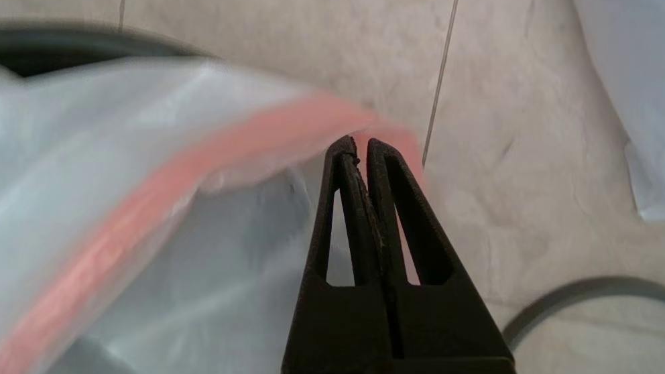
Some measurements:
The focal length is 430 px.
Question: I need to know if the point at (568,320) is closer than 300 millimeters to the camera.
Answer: Nope.

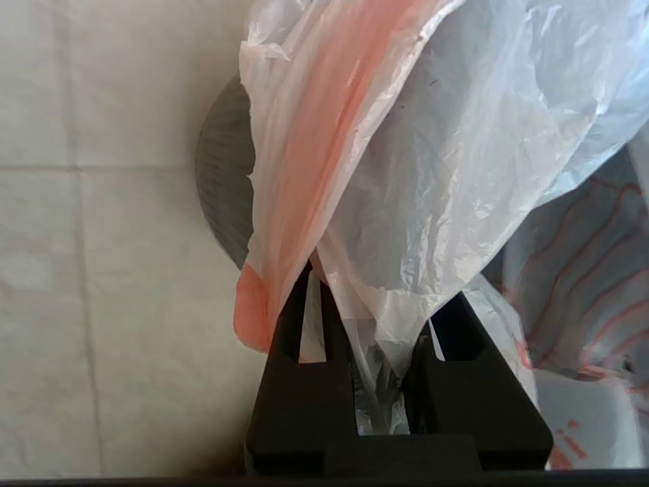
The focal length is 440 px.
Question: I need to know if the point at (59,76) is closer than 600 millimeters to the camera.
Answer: Yep.

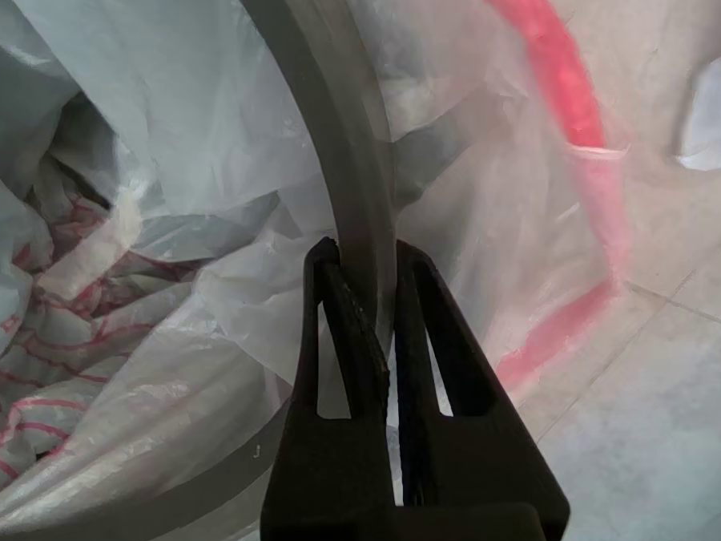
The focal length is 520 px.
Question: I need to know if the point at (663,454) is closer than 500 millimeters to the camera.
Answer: Nope.

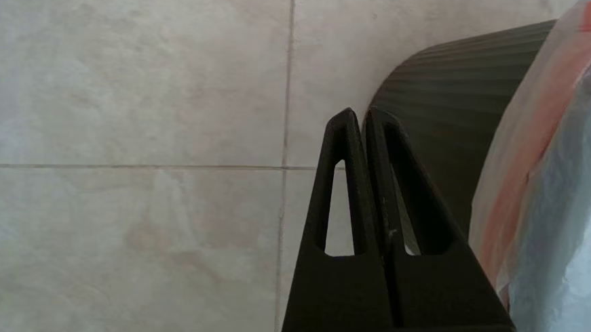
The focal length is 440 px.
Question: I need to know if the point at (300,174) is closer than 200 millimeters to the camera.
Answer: Nope.

